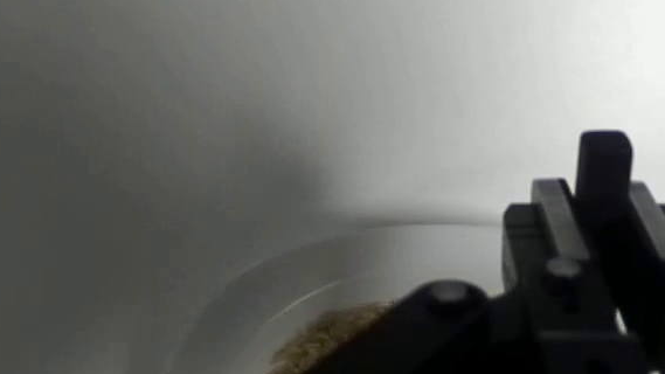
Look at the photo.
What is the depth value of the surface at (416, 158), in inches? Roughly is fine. Close to 12 inches.
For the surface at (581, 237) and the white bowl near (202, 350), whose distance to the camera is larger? I'd go with the white bowl near (202, 350).
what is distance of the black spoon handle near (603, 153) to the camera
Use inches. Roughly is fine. Somewhere near 6 inches.
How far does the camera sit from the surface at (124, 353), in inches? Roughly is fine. Its depth is about 13 inches.
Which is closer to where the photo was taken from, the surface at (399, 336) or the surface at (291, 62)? That would be the surface at (399, 336).
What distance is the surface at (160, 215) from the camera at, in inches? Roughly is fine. Approximately 12 inches.
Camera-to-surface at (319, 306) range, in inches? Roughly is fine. Around 12 inches.
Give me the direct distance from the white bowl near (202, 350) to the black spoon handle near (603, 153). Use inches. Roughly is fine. They're about 7 inches apart.
